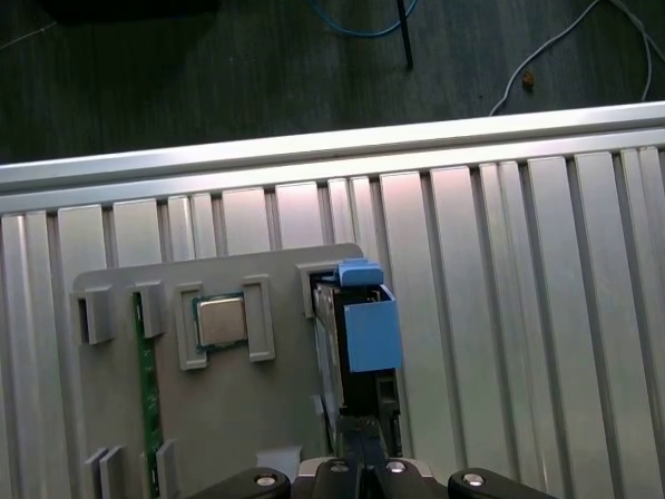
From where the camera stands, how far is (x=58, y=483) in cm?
30.0

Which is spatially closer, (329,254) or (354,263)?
(354,263)

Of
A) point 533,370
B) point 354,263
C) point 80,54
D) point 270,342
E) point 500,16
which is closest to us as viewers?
point 354,263

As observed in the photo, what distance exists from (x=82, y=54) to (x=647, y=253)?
130.4 centimetres

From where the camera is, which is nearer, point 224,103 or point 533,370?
point 533,370

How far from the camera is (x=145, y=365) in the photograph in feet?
0.940

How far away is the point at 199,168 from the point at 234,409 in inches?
6.90

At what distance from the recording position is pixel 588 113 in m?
0.348

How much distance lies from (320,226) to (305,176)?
0.128 feet

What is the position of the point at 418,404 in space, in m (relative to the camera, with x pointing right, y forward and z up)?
(0.063, 0.325, -0.115)

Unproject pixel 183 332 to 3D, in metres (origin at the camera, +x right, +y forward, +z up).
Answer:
(-0.102, 0.299, -0.057)

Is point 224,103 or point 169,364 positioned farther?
point 224,103

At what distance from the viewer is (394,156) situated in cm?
33.5

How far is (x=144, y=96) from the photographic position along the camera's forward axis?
1135 mm

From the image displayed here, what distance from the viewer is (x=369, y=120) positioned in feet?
3.840

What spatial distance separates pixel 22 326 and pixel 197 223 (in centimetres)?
14.0

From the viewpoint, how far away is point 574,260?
34.1 cm

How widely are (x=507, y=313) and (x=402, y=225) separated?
0.104m

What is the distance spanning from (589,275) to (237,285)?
0.887ft

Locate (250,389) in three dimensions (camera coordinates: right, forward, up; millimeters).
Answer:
(-58, 309, -98)

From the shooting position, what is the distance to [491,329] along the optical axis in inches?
13.14

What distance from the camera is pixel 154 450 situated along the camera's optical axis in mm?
286

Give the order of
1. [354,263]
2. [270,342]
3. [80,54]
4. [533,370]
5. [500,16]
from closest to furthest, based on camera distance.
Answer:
[354,263]
[270,342]
[533,370]
[80,54]
[500,16]
